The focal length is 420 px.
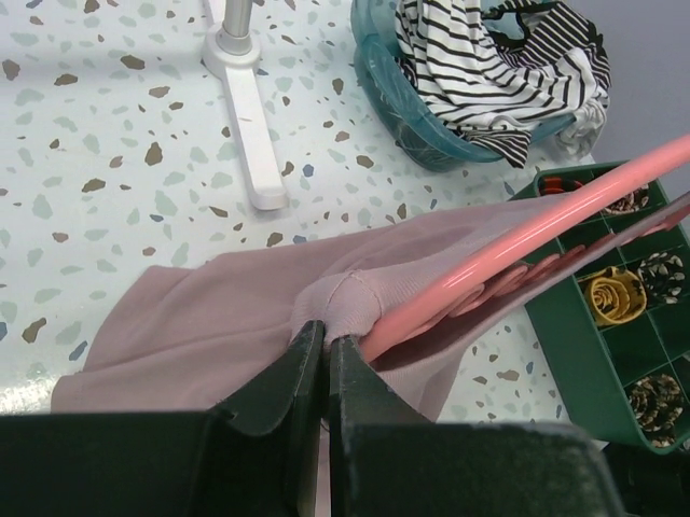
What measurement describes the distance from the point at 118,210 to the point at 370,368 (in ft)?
1.106

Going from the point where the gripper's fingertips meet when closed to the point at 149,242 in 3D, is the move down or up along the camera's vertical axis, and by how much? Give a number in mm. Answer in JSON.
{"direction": "up", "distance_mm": 41}

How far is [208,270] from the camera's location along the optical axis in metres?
0.367

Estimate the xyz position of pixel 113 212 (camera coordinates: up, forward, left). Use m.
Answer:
(0.042, 0.356, 0.203)

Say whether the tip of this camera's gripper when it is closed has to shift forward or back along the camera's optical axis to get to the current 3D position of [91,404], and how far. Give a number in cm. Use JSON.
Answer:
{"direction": "forward", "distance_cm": 15.3}

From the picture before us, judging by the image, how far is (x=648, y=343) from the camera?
48.0 centimetres

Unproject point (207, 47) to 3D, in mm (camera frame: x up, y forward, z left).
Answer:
(215, 419, 145)

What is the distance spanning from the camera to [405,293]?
15.1 cm

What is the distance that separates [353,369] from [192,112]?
0.394 metres

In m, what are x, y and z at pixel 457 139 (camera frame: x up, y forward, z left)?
(0.124, 0.424, -0.107)

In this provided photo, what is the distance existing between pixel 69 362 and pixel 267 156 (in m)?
0.240

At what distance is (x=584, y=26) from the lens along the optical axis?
581mm

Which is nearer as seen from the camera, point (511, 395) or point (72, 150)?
point (72, 150)

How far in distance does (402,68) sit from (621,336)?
1.413ft

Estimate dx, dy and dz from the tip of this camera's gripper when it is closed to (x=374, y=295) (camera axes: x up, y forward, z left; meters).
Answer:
(0.012, 0.002, -0.016)

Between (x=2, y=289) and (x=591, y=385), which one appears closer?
(x=2, y=289)

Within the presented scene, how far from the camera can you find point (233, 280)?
37.3 centimetres

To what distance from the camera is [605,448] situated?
47.3cm

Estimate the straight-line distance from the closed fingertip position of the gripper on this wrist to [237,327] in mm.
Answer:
235

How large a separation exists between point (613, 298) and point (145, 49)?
58.1 centimetres

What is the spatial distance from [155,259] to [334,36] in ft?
1.170

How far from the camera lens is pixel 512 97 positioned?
52.7 cm

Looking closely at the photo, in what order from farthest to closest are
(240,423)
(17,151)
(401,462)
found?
(17,151) > (240,423) > (401,462)

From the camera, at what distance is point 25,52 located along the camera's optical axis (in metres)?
0.369

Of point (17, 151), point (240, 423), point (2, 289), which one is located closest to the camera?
point (240, 423)

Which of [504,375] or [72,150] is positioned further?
[504,375]

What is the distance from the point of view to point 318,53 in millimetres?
502
